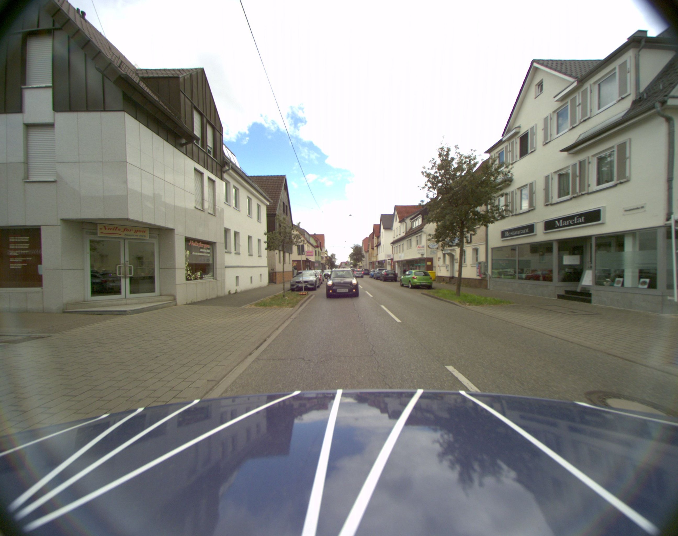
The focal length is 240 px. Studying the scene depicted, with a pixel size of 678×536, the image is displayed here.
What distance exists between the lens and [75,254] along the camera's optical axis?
754 centimetres

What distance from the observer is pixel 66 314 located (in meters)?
7.25

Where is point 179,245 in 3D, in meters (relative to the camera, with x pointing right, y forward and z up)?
(-6.38, 9.44, 0.98)

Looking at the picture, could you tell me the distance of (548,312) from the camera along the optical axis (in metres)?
8.29

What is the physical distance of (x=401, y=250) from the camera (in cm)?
3715

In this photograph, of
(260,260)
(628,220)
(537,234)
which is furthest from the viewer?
(260,260)

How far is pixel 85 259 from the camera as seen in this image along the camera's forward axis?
309 inches

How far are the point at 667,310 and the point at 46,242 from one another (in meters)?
18.4

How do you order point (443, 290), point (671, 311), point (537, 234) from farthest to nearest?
point (443, 290)
point (537, 234)
point (671, 311)

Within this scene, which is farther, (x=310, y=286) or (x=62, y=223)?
(x=310, y=286)

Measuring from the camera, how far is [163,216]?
8.60m

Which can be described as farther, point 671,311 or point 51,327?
point 671,311

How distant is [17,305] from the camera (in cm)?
713

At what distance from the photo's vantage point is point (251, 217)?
17.3m

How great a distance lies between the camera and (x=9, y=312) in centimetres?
714

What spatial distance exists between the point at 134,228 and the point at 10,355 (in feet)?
16.2

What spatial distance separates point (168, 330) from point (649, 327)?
12.8 meters

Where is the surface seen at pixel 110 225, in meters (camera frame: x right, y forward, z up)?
(-7.09, 7.34, 1.40)

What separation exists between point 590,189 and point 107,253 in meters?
22.2

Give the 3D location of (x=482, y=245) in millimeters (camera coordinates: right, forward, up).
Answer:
(9438, 15754, 1696)

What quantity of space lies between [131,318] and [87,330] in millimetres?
1121

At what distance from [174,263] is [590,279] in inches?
643

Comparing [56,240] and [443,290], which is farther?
[443,290]
